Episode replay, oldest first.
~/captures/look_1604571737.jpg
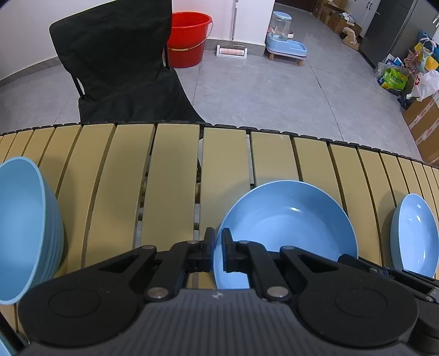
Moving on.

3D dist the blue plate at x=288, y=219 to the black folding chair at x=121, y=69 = 0.650 m.
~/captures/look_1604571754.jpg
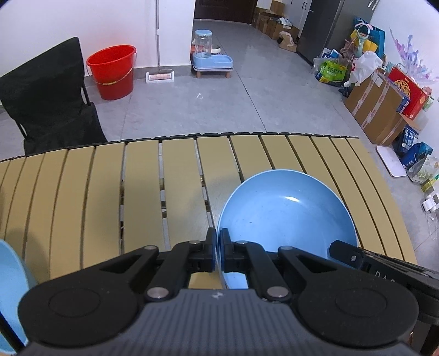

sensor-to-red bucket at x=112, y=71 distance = 0.934 m.
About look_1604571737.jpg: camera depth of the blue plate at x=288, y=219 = 0.198 m.
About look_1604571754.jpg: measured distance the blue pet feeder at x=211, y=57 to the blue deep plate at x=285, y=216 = 1.477 m.
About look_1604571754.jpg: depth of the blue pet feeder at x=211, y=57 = 1.308 m.
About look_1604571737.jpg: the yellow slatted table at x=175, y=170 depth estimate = 0.229 m.
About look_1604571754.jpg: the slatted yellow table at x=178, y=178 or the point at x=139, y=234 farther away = The slatted yellow table at x=178, y=178.
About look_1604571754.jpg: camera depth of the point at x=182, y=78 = 1.340 m.
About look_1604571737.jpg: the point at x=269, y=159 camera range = 0.247 m.
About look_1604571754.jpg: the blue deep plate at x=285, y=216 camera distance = 0.199 m.
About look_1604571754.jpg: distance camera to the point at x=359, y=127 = 1.424 m.
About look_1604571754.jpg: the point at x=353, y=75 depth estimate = 1.289 m.
